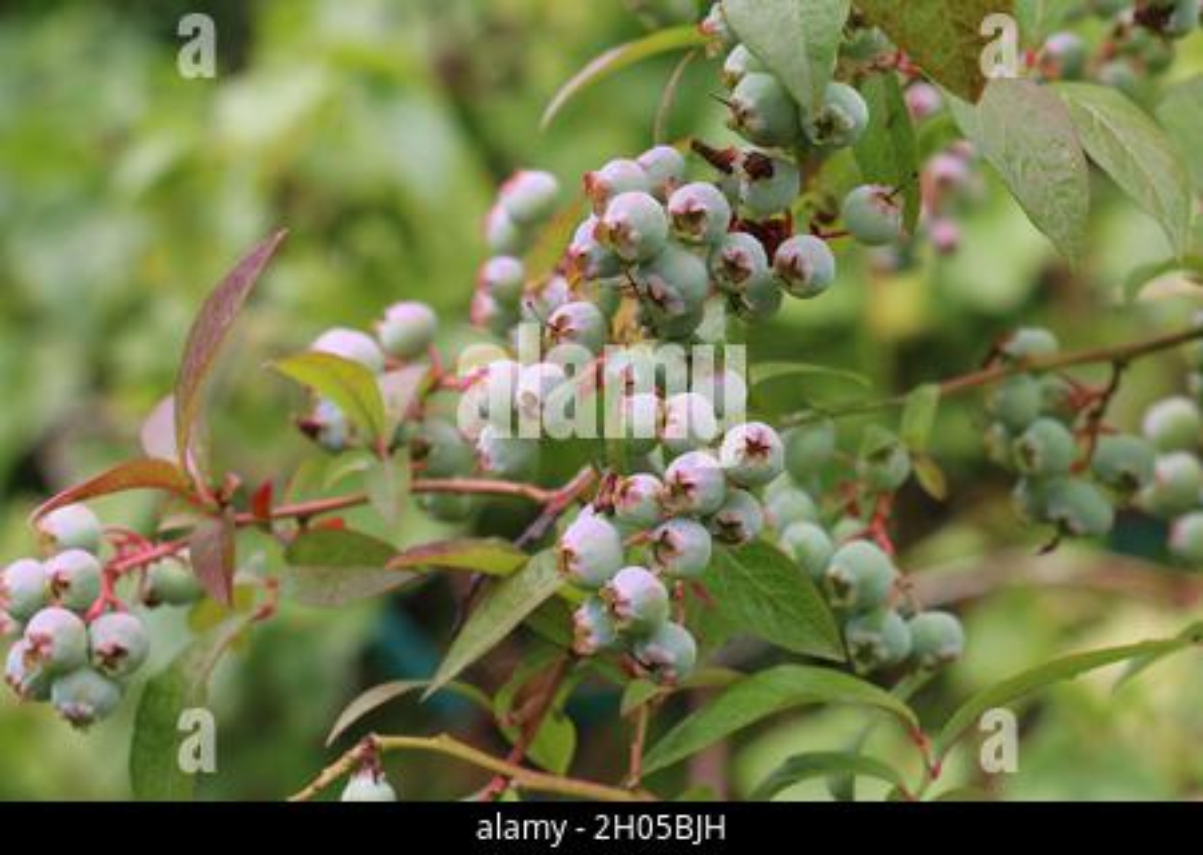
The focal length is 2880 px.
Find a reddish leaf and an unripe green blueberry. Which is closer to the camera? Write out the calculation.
Reddish leaf: at (212, 340), depth ~ 45.2 cm
Unripe green blueberry: at (589, 551), depth ~ 40.9 cm
Compare the depths: 40.9 < 45.2
Answer: unripe green blueberry
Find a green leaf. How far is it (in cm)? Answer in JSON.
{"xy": [768, 704], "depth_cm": 44.9}
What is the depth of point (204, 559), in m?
0.45
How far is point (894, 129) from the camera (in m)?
0.42
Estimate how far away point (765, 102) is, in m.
0.41
